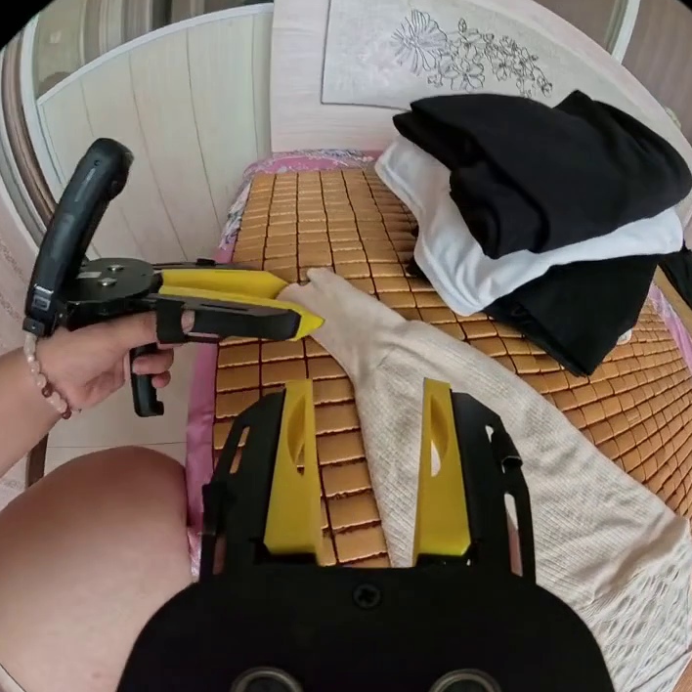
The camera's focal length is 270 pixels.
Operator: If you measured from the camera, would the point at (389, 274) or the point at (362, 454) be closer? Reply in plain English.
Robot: It's the point at (362, 454).
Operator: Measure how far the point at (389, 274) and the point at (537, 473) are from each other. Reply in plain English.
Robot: It comes to 28.2 cm.
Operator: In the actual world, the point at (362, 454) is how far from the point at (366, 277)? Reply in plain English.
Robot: About 21.4 cm.
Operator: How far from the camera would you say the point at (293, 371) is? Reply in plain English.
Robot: Somewhere near 25.7 cm.
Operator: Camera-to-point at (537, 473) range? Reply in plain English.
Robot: Estimated at 20.3 cm.
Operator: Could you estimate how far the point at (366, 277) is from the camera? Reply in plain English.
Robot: About 33.9 cm from the camera.
